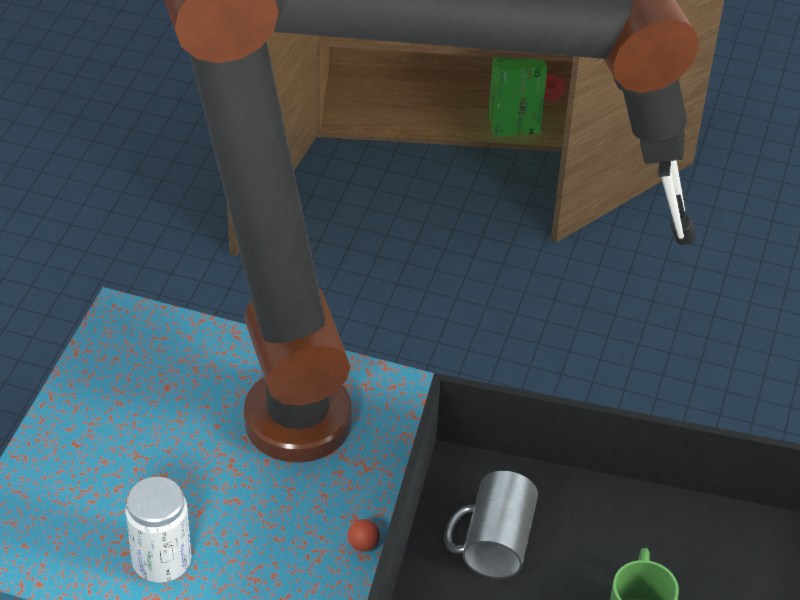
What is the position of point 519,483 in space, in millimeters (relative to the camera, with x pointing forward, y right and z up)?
(2323, 146, -223)

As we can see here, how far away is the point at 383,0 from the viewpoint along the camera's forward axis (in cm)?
199.5

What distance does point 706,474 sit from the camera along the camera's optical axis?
238.3 cm

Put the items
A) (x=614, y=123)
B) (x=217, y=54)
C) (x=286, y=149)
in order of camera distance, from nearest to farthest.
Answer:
(x=217, y=54)
(x=286, y=149)
(x=614, y=123)

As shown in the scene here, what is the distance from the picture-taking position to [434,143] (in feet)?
12.418

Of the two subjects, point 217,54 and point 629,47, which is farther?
point 629,47

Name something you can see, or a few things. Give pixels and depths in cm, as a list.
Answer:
- mug (644,581): 226.6 cm
- ball (363,535): 230.8 cm

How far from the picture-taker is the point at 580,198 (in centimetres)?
356.2

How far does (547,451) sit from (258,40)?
2.456 feet

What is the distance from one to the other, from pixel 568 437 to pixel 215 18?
78.2 cm

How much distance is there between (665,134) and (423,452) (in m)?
0.485

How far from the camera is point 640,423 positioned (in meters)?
2.343

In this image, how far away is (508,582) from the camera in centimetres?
230.7

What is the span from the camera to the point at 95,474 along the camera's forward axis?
7.892 feet

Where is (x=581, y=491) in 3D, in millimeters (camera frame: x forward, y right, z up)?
(2406, 229, -242)

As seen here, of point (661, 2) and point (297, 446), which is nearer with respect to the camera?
point (661, 2)

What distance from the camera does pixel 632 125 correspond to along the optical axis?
230.2cm

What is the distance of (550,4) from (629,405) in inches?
53.02
